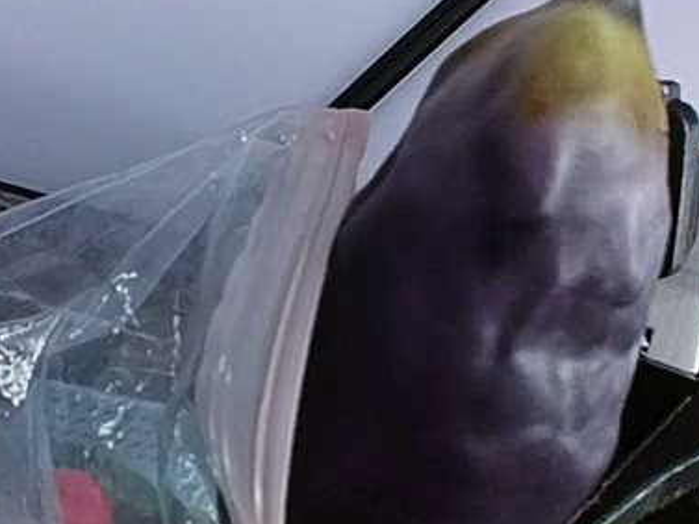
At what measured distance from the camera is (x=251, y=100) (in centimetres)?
71.7

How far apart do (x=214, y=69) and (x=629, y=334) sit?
2.032 ft

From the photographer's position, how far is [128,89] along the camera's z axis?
0.60 m

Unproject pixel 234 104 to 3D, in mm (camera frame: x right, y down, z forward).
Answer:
(-130, -181, 705)

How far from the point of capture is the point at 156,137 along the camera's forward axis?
676 millimetres

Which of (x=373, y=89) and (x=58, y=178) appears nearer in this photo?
(x=58, y=178)

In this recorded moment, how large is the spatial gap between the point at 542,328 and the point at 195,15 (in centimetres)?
57.3

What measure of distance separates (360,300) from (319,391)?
0.64 inches

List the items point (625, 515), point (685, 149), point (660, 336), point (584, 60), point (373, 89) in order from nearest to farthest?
point (584, 60), point (625, 515), point (685, 149), point (660, 336), point (373, 89)

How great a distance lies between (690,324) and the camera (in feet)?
0.58

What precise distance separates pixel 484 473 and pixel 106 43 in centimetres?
56.1

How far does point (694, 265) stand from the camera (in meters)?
0.17

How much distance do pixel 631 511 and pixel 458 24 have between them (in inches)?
29.40

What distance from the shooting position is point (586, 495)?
99 millimetres

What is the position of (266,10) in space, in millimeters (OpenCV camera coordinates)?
(-82, -261, 620)

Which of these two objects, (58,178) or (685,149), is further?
(58,178)

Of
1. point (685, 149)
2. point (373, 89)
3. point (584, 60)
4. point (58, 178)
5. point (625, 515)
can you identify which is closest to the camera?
point (584, 60)

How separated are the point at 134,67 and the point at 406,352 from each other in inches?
22.57

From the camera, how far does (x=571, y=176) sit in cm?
8.1

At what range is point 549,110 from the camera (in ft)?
0.26

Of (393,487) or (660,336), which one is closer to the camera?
(393,487)

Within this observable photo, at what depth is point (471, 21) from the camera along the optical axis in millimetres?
767

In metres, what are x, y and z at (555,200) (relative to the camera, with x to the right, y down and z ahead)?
(0.027, -0.008, 0.081)
